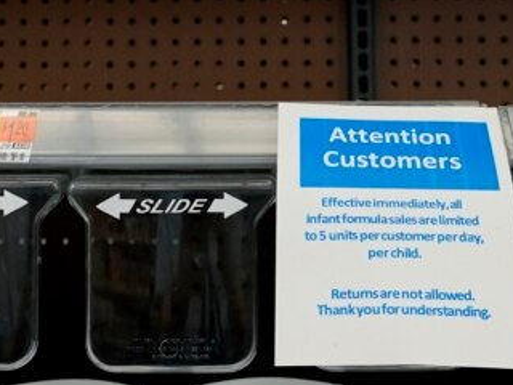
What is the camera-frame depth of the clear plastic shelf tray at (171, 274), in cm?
83.0
